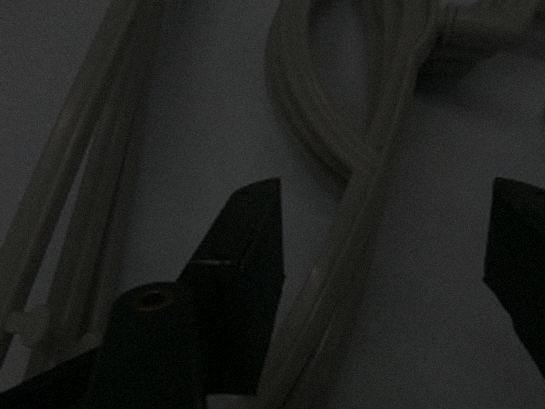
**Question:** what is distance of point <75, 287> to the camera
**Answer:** 15.2 cm

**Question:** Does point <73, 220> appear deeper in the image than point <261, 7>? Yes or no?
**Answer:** No

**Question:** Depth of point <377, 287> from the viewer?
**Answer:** 15.2 cm

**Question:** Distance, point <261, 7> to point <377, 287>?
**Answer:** 13.2 cm

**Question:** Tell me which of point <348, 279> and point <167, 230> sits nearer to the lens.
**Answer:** Point <348, 279>

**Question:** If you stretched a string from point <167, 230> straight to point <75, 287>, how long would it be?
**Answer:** 3.3 cm

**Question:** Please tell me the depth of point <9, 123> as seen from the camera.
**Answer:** 20.0 cm

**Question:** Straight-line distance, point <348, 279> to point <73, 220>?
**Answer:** 9.6 cm

